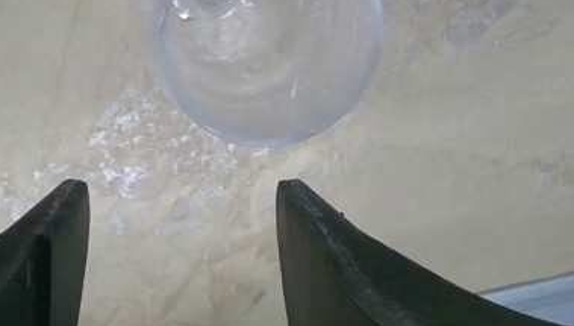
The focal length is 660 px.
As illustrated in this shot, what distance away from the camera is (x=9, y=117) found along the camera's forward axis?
1.075 ft

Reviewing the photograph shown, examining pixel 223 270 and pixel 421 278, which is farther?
pixel 223 270

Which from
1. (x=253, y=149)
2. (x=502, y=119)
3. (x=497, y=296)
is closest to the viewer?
(x=253, y=149)

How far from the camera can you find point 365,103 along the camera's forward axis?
0.38 meters

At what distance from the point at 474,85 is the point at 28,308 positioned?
340mm

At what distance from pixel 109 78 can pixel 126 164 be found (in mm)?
49

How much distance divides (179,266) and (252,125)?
0.747 feet

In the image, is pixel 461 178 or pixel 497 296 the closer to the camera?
pixel 461 178

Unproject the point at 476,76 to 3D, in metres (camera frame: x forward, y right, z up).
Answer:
(0.389, 0.105, 0.049)

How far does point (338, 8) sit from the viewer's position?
167mm

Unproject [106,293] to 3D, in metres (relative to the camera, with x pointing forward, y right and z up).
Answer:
(0.379, -0.106, -0.076)

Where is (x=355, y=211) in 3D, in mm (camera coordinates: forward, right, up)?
(400, 38, -28)

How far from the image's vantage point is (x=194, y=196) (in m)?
0.37

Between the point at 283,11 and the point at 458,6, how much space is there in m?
0.10

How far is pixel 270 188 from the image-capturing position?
38.1 centimetres

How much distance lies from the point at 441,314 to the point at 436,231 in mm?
350

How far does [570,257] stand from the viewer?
1.482ft

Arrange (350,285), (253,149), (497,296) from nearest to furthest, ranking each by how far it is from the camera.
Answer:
(350,285) → (253,149) → (497,296)

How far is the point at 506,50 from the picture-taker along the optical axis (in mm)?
388

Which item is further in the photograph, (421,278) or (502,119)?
(502,119)

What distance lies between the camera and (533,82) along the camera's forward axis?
400 millimetres

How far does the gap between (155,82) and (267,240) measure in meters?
0.12

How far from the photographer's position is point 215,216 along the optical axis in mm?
379
